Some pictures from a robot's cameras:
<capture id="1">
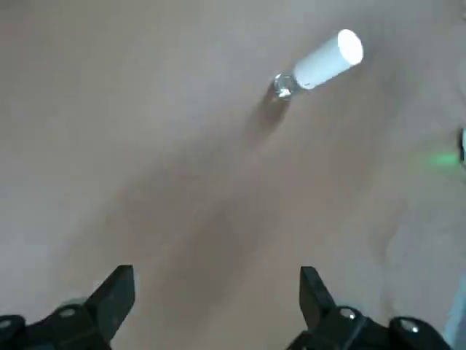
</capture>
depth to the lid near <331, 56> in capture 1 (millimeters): 466
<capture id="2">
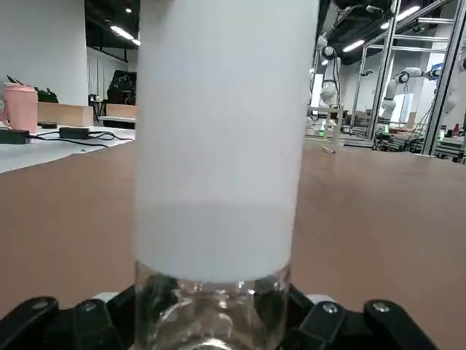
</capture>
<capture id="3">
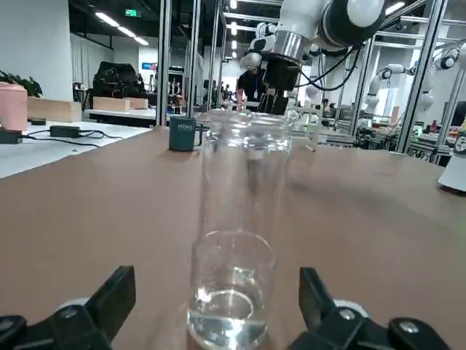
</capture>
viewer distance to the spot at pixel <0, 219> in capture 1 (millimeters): 363
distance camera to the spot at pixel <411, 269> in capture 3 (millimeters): 321
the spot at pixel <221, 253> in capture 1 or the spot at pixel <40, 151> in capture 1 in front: spot at pixel <40, 151> in capture 1
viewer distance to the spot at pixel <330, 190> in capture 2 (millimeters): 512
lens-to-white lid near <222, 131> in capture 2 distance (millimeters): 77
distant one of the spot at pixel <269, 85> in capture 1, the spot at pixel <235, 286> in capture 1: spot at pixel <269, 85> in capture 1
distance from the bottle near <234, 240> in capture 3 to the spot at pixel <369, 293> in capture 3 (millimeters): 181
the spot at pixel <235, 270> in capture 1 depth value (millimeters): 511
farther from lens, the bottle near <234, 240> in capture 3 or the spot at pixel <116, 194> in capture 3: spot at pixel <116, 194> in capture 3
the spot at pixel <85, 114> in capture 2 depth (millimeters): 1307
